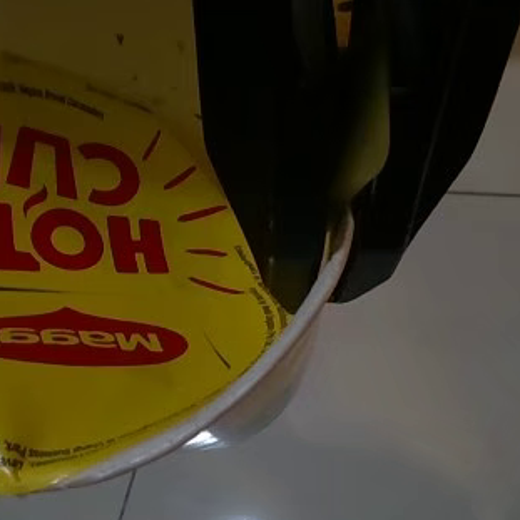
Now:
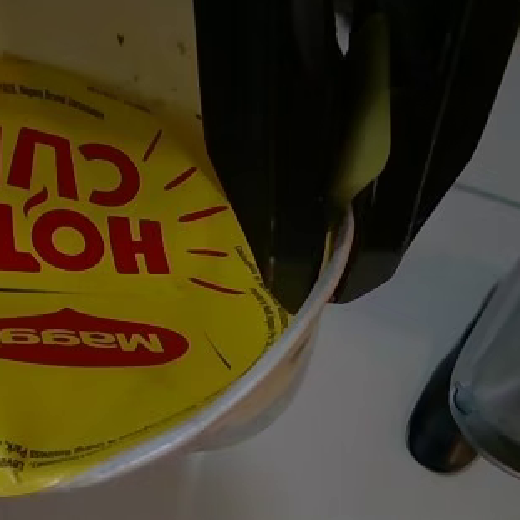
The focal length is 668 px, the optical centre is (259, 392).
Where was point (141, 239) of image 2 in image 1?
moved
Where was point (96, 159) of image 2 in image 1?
moved
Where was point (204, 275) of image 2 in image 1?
moved
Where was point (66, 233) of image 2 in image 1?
moved
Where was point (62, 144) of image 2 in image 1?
moved
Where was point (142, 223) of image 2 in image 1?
moved
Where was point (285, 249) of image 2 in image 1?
on the gripper
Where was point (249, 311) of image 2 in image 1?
moved
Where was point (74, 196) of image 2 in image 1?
moved
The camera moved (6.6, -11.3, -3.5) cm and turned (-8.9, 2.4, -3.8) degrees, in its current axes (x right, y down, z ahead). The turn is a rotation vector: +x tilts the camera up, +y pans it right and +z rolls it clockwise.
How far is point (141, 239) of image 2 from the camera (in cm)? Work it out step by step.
Match in image 1: it moved, so can't triangulate
Depth by eye ≈ 12.4 cm
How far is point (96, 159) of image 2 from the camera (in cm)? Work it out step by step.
Match in image 1: it moved, so can't triangulate
Depth by eye ≈ 12.6 cm
